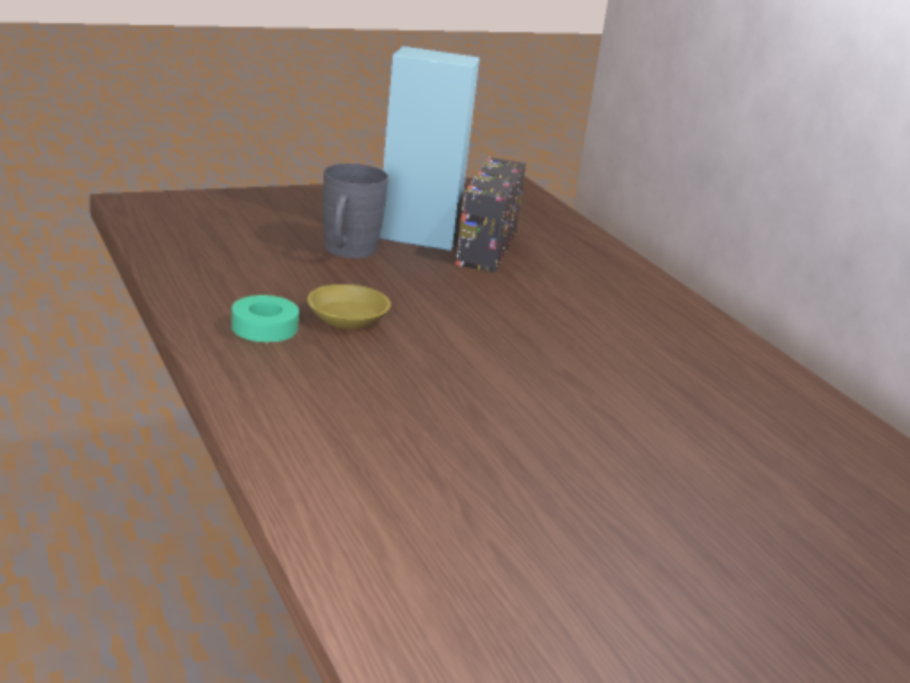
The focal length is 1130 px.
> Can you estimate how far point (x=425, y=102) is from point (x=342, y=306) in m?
0.265
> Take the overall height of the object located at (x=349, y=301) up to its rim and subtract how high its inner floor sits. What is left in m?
0.013
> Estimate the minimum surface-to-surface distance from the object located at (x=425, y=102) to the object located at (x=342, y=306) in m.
0.177
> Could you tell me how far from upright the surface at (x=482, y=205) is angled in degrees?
1
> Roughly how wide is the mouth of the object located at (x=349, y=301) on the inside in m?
0.075
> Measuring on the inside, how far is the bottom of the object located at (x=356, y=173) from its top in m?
0.086
